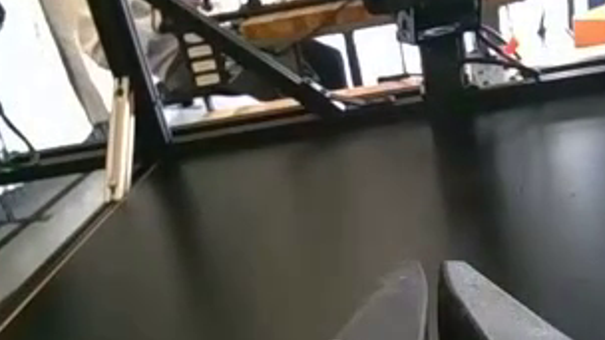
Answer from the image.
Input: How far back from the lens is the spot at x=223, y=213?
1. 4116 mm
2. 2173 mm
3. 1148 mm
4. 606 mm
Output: 4
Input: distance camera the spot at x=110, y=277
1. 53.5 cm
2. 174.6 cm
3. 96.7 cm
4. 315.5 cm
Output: 1
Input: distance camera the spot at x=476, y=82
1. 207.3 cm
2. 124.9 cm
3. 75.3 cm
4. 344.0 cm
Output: 3
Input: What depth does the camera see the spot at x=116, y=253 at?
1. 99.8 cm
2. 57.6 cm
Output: 2
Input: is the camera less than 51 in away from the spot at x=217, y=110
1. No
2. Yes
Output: 2
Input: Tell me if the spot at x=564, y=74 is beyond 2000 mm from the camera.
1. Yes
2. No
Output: 2
